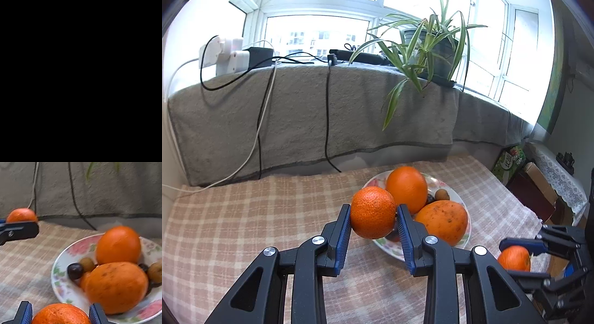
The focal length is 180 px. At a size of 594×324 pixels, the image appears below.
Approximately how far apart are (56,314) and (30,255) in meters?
0.261

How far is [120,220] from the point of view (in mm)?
401

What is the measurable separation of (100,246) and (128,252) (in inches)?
1.65

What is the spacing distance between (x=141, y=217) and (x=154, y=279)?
0.177 meters

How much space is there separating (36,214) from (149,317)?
1.247 feet

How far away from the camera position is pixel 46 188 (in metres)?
0.415

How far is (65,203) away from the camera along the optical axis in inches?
16.46

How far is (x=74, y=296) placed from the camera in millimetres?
229

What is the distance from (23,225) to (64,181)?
0.239 m

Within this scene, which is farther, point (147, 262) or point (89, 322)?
point (147, 262)

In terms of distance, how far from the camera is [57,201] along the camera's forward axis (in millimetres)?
425

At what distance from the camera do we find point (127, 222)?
0.397 m

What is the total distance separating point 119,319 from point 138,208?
0.805ft

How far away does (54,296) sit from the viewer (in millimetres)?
257

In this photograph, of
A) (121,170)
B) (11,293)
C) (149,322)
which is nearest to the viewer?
(149,322)

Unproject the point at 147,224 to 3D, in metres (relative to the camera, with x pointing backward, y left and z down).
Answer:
(-0.377, -0.143, -0.042)

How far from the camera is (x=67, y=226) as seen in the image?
0.444m

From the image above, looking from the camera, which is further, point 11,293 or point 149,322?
point 11,293

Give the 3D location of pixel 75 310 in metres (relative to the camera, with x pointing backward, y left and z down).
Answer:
(-0.102, 0.003, 0.039)

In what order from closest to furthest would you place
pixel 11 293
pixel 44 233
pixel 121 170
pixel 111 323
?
1. pixel 111 323
2. pixel 11 293
3. pixel 121 170
4. pixel 44 233

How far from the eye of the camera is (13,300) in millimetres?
254

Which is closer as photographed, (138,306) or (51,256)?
(138,306)

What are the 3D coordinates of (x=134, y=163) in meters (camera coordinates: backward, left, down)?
(-0.314, -0.103, -0.151)
